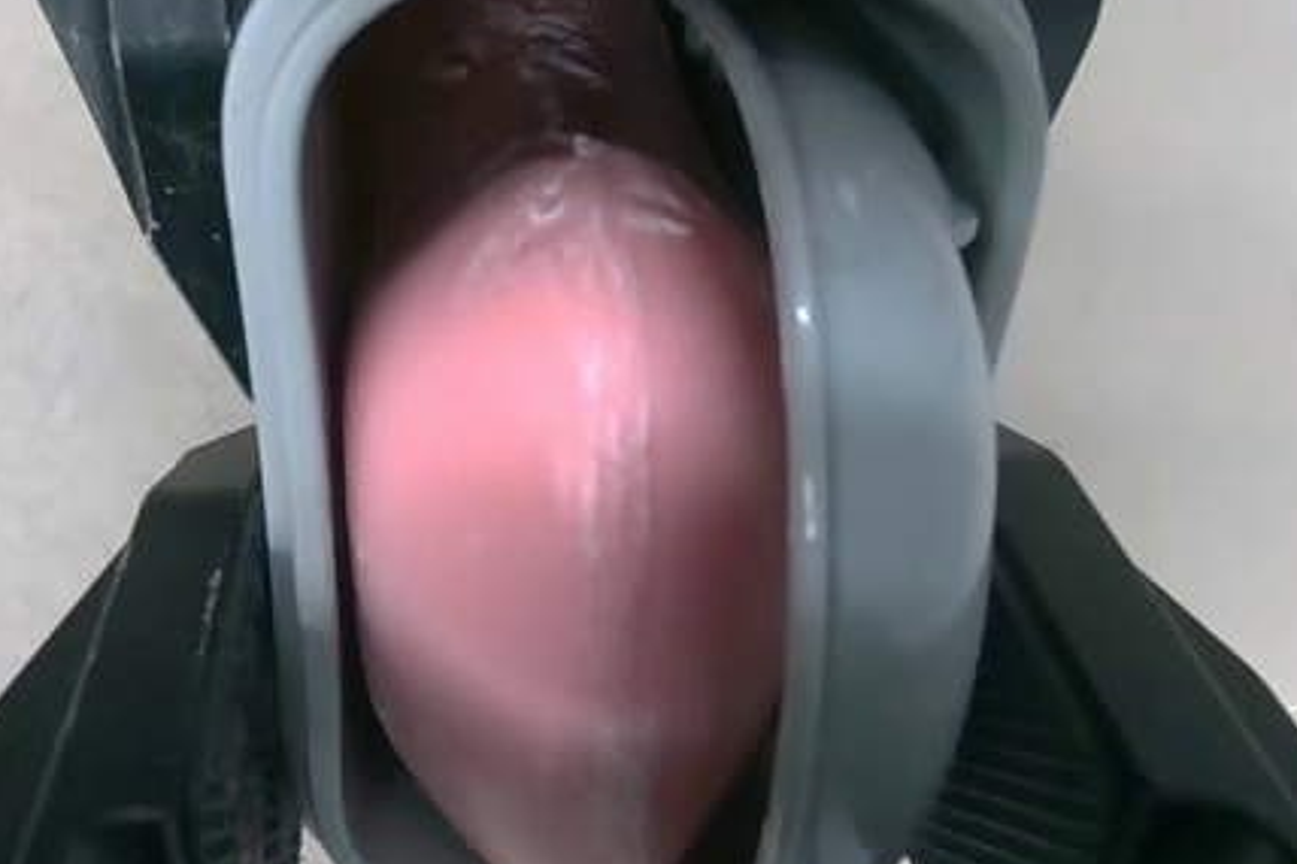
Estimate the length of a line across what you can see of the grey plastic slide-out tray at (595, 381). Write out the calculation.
Real size ≈ 3.8 cm
Opposite edges: (249, 337), (991, 432)
Size in the image = √((991 - 249)² + (432 - 337)²) = 748 px
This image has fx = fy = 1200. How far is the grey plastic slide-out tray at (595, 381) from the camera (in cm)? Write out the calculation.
Distance = focal length × real size / size in the image = 1200 × 3.8 / 748 = 6.1 cm
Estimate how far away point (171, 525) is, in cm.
6.9
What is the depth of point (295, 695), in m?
0.067
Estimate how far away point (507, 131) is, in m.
0.064
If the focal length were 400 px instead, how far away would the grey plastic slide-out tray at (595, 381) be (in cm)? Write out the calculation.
Distance = focal length × real size / size in the image = 400 × 3.8 / 748 = 2.0 cm
